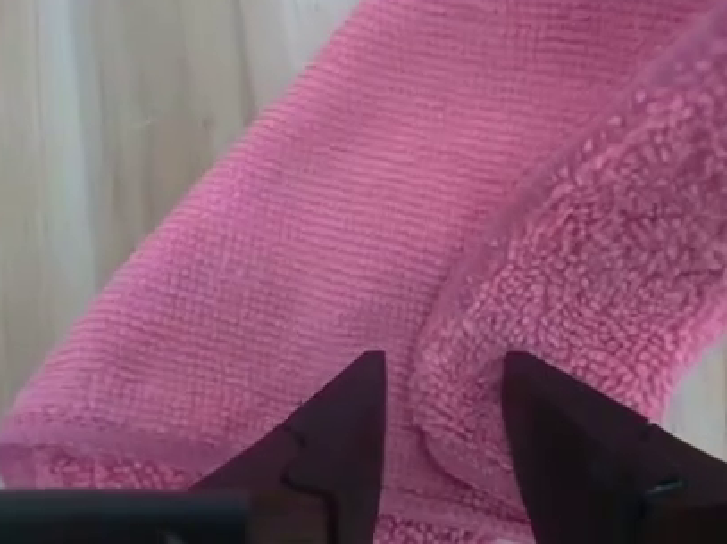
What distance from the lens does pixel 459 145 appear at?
0.115 m

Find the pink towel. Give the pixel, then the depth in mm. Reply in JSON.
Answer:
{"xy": [440, 334], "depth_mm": 105}

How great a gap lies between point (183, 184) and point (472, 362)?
69 millimetres

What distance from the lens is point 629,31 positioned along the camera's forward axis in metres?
0.106

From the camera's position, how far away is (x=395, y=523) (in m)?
0.110

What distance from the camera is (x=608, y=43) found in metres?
0.108

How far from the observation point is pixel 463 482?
10.7 cm

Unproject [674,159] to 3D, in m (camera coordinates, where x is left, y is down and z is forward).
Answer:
(-0.051, -0.018, 0.092)

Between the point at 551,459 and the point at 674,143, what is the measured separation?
0.177ft

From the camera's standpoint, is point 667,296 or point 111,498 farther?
point 667,296

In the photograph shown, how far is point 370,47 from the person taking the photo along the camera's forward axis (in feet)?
0.386

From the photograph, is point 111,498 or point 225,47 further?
point 225,47

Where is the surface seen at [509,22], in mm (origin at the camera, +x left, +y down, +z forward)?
(-29, -50, 113)

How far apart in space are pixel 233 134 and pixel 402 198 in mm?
40

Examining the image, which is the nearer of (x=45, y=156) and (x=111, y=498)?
(x=111, y=498)

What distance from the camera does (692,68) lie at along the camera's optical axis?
0.089 m

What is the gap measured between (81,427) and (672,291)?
4.14 inches

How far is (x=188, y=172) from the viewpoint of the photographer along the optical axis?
0.122 meters
